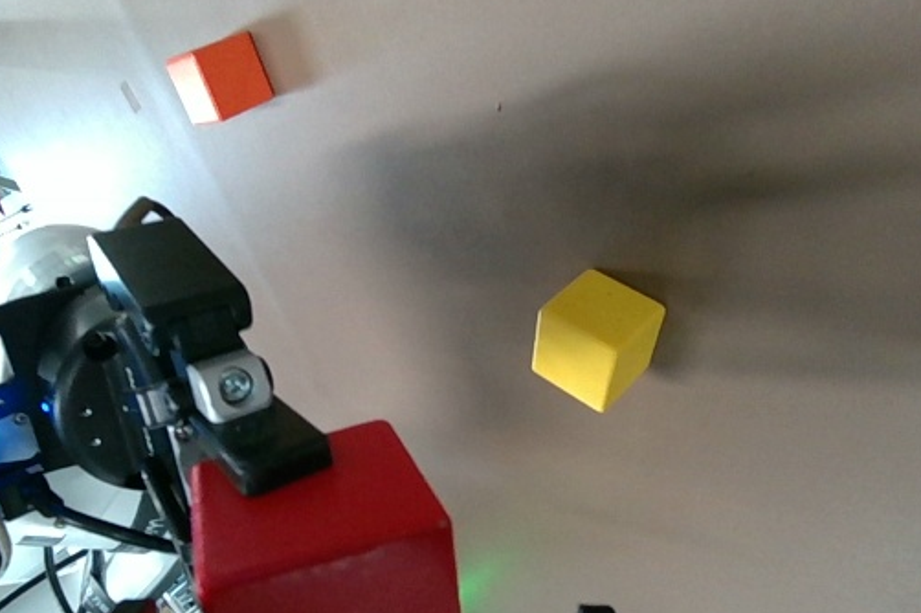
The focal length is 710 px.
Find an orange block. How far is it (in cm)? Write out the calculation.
Location: (219, 78)
Opposite edges: (180, 96), (261, 63)
Span in pixels = √((261 - 180)² + (96 - 63)²) = 87 px
True span ≈ 6.8 cm
Depth = focal length · true span / span in pixels = 710 · 6.8 / 87 = 55.5 cm
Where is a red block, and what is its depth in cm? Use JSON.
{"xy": [325, 573], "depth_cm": 14.5}
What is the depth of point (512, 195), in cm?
41.9
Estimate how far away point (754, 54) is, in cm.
28.0
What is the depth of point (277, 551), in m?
0.146
